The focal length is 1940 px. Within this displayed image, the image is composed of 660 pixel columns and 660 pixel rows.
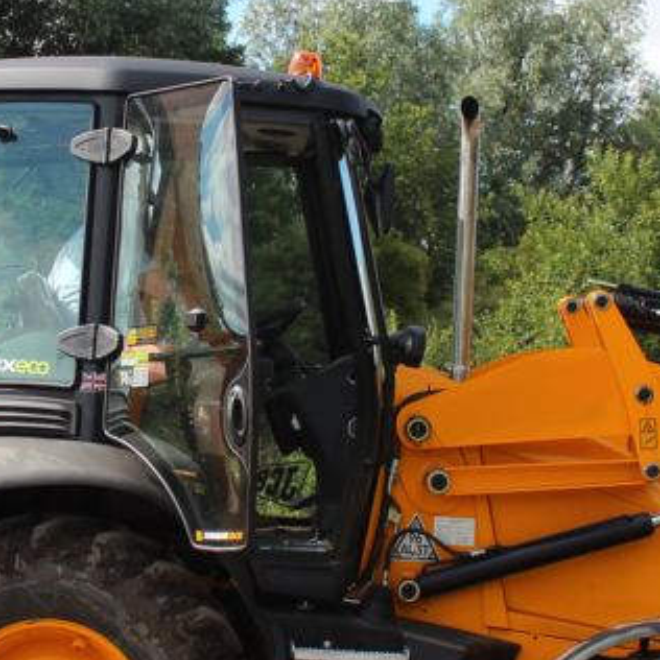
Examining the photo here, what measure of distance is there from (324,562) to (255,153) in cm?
138

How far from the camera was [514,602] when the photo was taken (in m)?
6.61

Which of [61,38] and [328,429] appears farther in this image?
[61,38]

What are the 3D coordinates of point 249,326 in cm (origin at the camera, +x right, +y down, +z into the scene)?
(-25, -1, 613)

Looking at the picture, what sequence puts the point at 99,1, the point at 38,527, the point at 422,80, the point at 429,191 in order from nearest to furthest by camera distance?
the point at 38,527 < the point at 99,1 < the point at 429,191 < the point at 422,80

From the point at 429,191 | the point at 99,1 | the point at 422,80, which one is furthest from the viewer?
the point at 422,80

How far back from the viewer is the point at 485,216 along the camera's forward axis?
43.3 meters

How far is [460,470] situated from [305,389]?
61 cm

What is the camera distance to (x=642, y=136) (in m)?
48.7

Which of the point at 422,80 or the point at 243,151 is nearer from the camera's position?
the point at 243,151

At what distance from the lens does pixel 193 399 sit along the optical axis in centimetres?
620

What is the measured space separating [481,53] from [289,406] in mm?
43566

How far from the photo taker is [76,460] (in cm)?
609

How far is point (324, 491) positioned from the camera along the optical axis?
6554mm

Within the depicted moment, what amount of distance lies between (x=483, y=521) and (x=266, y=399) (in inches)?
34.3

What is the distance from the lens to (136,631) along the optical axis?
608cm

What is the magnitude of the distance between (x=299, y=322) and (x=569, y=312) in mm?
950

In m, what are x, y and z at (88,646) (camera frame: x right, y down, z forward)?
(-0.75, 0.99, 6.15)

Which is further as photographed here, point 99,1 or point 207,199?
point 99,1

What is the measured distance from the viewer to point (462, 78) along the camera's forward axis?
48.8 metres

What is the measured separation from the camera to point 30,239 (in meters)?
6.33

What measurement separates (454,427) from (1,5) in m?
25.1

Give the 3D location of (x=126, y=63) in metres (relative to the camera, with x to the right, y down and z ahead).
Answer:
(-0.66, -0.87, 6.37)
